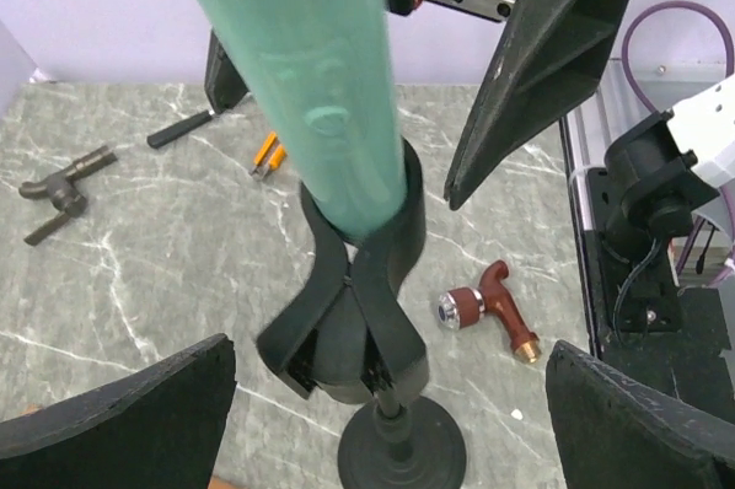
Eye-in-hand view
The picture puts the stand at (342, 344) at a depth of seventeen centimetres.
